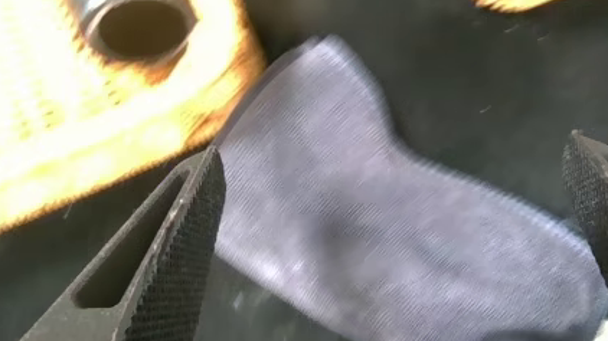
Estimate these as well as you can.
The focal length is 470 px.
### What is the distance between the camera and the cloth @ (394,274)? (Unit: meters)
Roughly 0.180 m.

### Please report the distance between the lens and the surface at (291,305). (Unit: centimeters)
Roughly 21.1 cm.

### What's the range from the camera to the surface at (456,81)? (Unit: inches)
Roughly 8.4 in.

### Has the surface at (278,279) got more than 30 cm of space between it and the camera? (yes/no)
No.

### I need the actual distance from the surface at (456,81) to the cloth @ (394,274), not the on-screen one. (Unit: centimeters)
Roughly 9.7 cm.

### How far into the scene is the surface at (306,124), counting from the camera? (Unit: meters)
Roughly 0.188 m.

